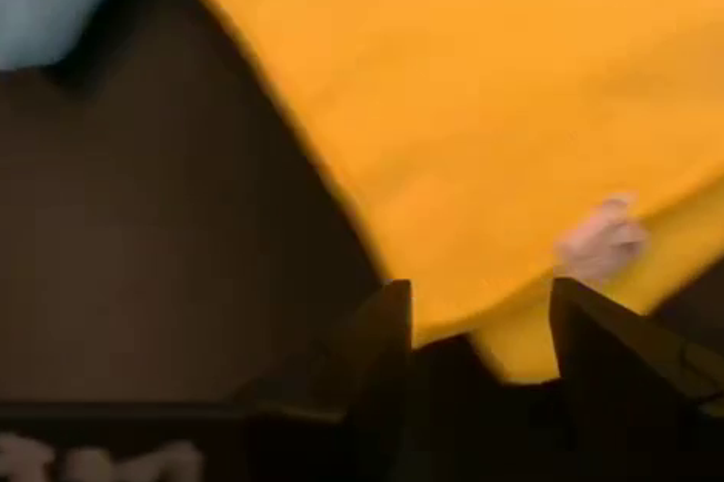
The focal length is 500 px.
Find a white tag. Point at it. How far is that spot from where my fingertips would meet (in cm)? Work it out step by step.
Where the fingertips would meet: at (480, 298), depth ≈ 10.9 cm
White tag: at (603, 242), depth ≈ 13.2 cm
Forward = object depth - fingertip depth = 13.2 - 10.9 = 2.3 cm
Right of the fingertips ≈ 3.5 cm
Down from the fingertips ≈ -1.1 cm
Total distance = √(forward² + right² + down²) = √(2.3² + 3.5² + (-1.1)²) = 4.3 cm
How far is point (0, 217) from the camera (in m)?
0.220
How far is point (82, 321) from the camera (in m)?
0.195
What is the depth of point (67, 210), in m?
0.209
